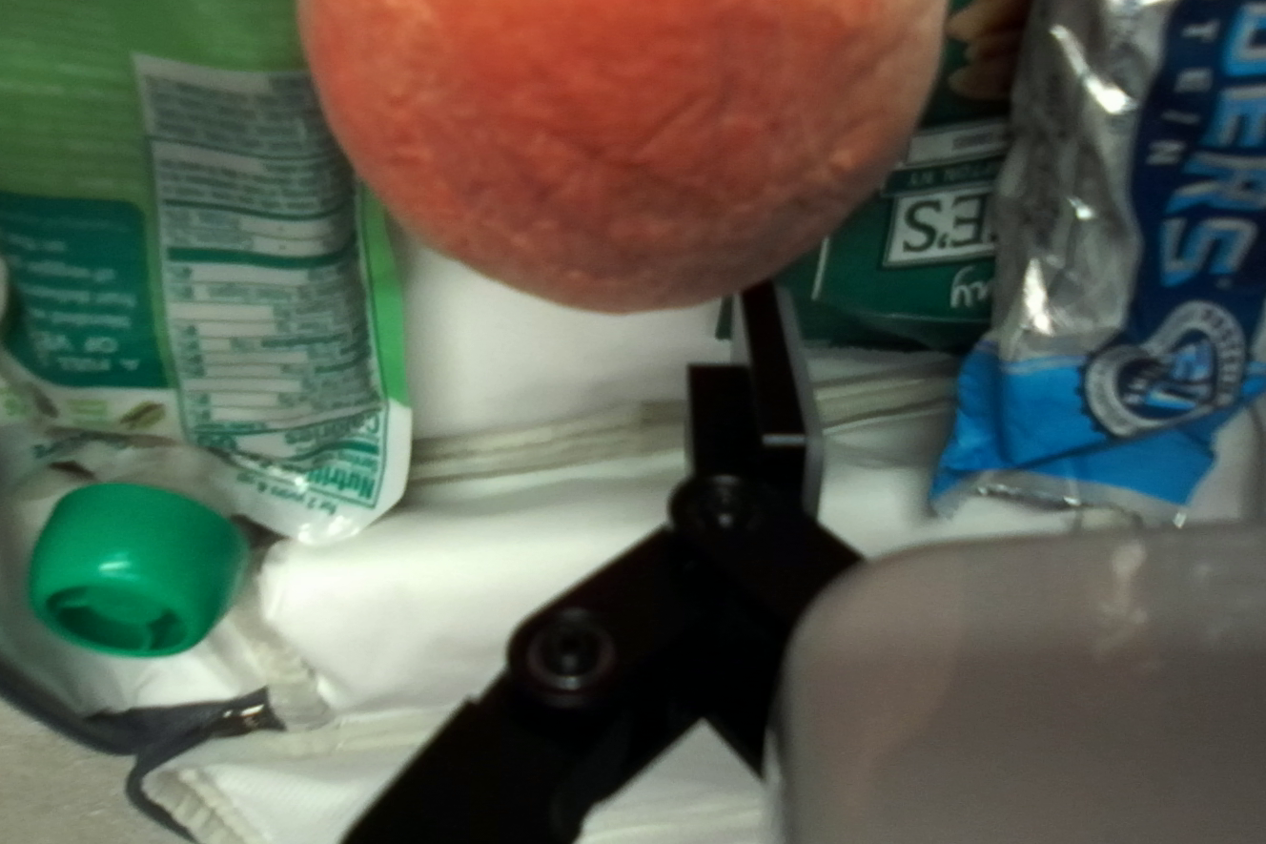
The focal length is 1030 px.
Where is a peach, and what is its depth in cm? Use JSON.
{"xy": [628, 42], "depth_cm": 9.1}
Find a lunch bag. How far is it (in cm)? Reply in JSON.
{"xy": [512, 401], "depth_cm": 20.3}
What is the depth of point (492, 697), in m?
0.096
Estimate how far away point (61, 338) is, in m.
0.155
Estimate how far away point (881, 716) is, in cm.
6.9
